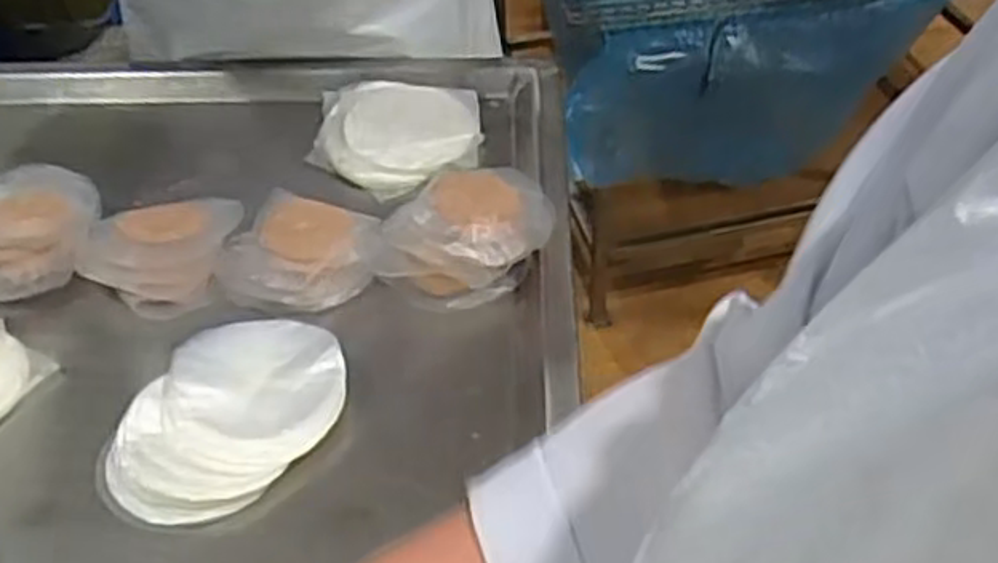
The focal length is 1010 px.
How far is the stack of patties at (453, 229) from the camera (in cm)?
84.1
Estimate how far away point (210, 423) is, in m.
0.703
